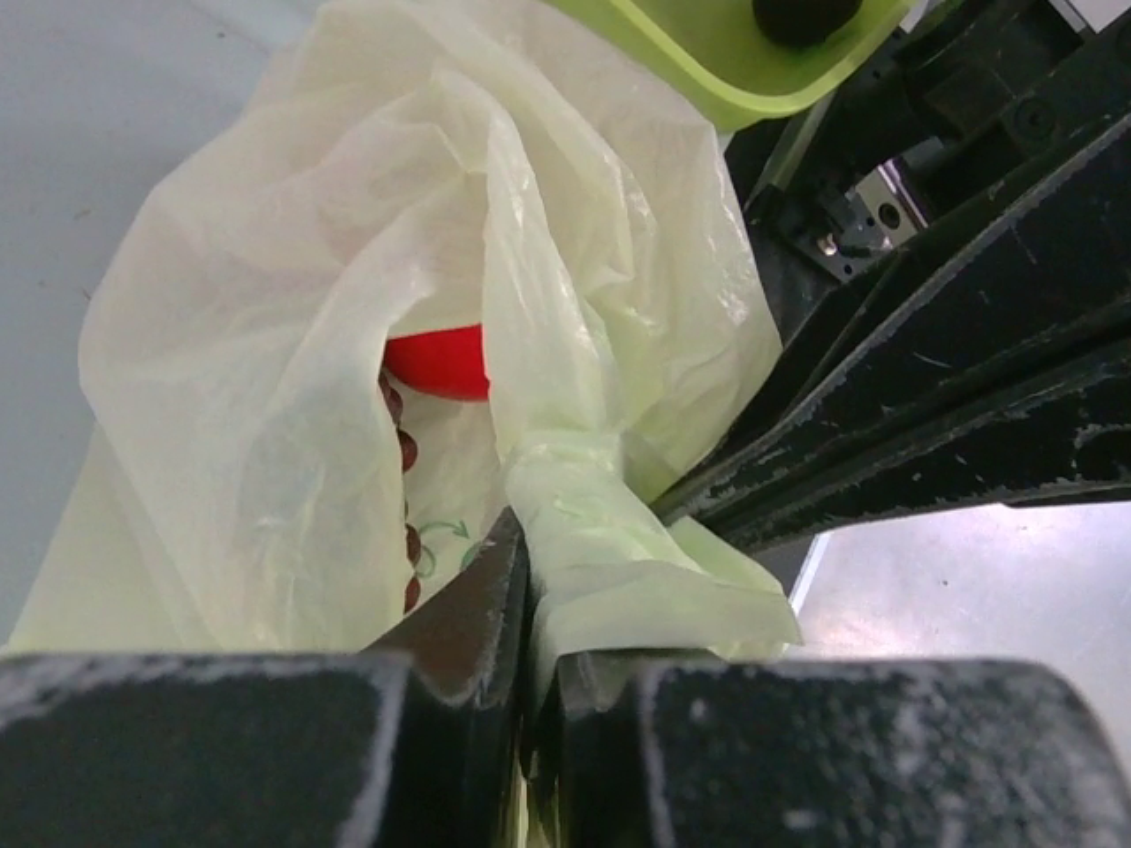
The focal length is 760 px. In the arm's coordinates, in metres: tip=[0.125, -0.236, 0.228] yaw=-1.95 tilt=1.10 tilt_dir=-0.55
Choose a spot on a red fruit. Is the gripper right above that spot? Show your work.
Red fruit: at (440, 359)
Where the gripper would land: (393, 557)
Error right in the picture ≈ 0.009 m
Error up in the picture ≈ 0.080 m
Picture right, in the arm's axes = (cos(yaw), sin(yaw)) = (cos(-1.95), sin(-1.95)) = (-0.370, -0.929)
Picture up, in the arm's axes = (-sin(yaw), cos(yaw)) = (0.929, -0.370)
Move = error right · picture right + error up · picture up = 0.009 · (-0.370, -0.929) + 0.080 · (0.929, -0.370) = (0.071, -0.038) m
Goal = tip + move = (0.125, -0.236) + (0.071, -0.038) = (0.196, -0.274) m
Distance to move = √(0.071² + (-0.038)²) = 0.081 m
Lined up (within 0.02 m)? 0.081 ≥ 0.02, so no
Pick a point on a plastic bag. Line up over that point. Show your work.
Plastic bag: at (326, 354)
Where the gripper would land: (393, 557)
Error right in the picture ≈ -0.042 m
Error up in the picture ≈ 0.035 m
Picture right, in the arm's axes = (cos(yaw), sin(yaw)) = (cos(-1.95), sin(-1.95)) = (-0.370, -0.929)
Picture up, in the arm's axes = (-sin(yaw), cos(yaw)) = (0.929, -0.370)
Move = error right · picture right + error up · picture up = -0.042 · (-0.370, -0.929) + 0.035 · (0.929, -0.370) = (0.048, 0.026) m
Goal = tip + move = (0.125, -0.236) + (0.048, 0.026) = (0.173, -0.210) m
Distance to move = √(0.048² + 0.026²) = 0.055 m
Lined up already (within 0.02 m)? 0.055 ≥ 0.02, so no
